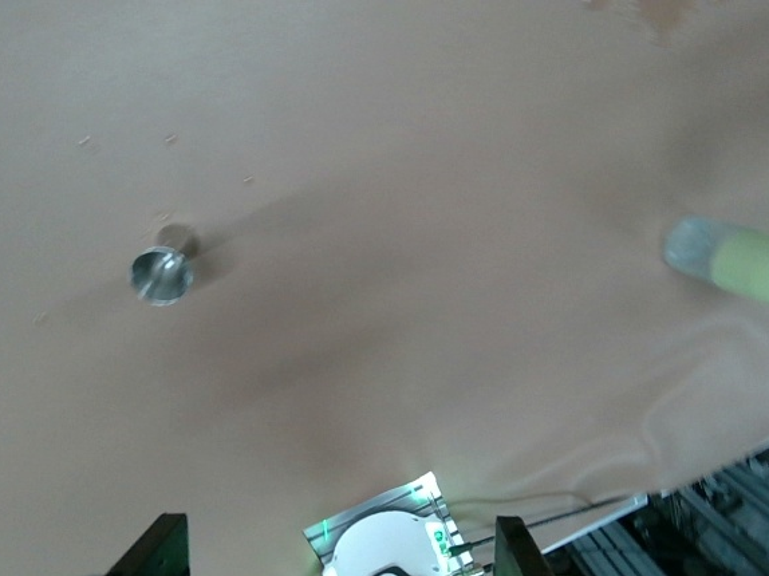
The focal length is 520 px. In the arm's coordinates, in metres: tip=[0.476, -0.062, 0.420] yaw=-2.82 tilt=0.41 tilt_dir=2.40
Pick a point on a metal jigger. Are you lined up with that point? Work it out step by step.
Metal jigger: pixel (162, 273)
Spot straight below the gripper: (282, 216)
Error right in the image ≈ -0.105 m
Error up in the image ≈ -0.016 m
Image right, in the arm's axes = (cos(yaw), sin(yaw)) = (cos(-2.82), sin(-2.82)) = (-0.949, -0.316)
Image up, in the arm's axes = (-sin(yaw), cos(yaw)) = (0.316, -0.949)
Move = error right · image right + error up · image up = -0.105 · (-0.949, -0.316) + (-0.016) · (0.316, -0.949) = (0.095, 0.048) m
Goal = tip + move = (0.476, -0.062) + (0.095, 0.048) = (0.571, -0.014) m
Length of the move = √(0.095² + 0.048²) = 0.106 m
Lined up (within 0.02 m)? 0.106 ≥ 0.02, so no
